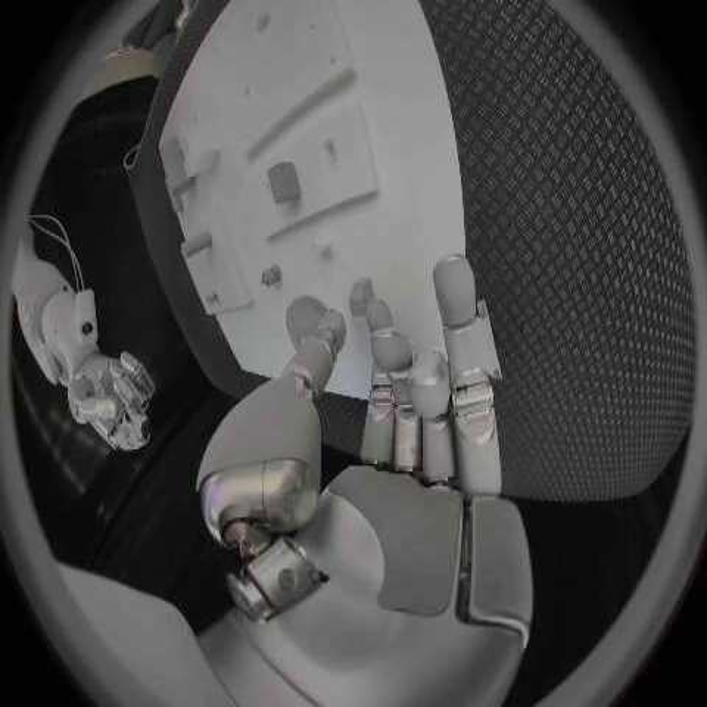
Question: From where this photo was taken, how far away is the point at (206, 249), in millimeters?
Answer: It's about 207 mm away.

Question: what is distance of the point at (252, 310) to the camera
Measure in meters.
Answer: Looks like 0.25 m.

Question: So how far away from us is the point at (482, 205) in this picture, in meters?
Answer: 0.10 m.

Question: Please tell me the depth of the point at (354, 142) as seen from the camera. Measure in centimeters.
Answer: The camera is 10 cm from the point at (354, 142).

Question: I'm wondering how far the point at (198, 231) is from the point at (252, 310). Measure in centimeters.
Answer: Approximately 13 cm.

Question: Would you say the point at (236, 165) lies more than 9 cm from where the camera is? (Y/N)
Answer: Y

